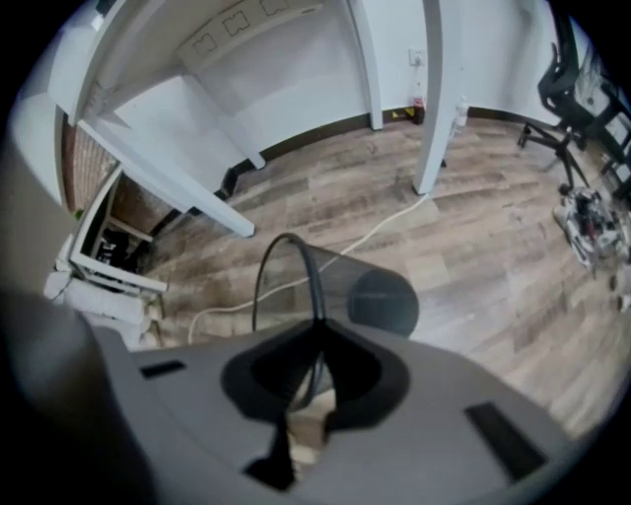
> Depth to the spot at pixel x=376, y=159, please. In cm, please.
Roughly 58.1 centimeters
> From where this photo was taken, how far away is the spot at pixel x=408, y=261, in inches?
Roughly 15.7 inches
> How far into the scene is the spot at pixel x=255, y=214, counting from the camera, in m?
Roughly 0.693 meters
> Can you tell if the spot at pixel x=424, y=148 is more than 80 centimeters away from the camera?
No
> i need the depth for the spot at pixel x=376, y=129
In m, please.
Roughly 0.656 meters
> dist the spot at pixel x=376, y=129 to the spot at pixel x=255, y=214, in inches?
Roughly 31.4 inches
